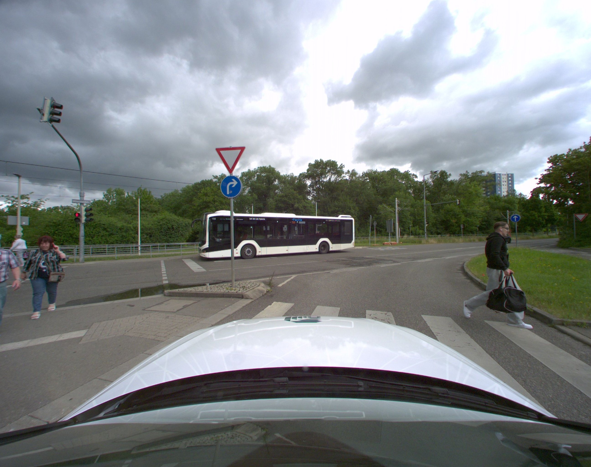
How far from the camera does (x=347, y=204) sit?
52.9 meters

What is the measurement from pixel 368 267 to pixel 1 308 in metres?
10.2

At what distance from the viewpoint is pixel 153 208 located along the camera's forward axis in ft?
153

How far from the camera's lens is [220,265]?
433 inches

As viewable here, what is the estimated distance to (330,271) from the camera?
9.04 metres

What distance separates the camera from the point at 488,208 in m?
68.8

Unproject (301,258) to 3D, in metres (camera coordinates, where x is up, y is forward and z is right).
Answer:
(-1.64, 13.86, 0.13)

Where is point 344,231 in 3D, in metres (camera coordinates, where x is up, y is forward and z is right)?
(0.04, 18.27, 3.69)

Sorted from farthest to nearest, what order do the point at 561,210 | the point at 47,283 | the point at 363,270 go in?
the point at 561,210 > the point at 363,270 > the point at 47,283

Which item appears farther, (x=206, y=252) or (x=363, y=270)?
(x=206, y=252)

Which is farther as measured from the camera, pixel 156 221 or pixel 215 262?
pixel 156 221

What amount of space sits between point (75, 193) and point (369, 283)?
15957mm

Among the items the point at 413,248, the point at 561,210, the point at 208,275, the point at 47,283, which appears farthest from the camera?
the point at 561,210

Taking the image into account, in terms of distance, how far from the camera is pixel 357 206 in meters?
65.7

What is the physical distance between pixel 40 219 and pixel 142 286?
33682 millimetres

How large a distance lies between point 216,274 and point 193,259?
7.01 m

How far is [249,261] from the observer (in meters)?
12.5

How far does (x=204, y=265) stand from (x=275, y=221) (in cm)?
555

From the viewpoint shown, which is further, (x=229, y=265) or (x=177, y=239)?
(x=177, y=239)

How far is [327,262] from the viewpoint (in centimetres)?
1198

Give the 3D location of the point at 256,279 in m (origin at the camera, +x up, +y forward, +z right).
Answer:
(-1.58, 7.45, -1.46)

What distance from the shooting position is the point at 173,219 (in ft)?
110

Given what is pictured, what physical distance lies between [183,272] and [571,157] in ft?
131
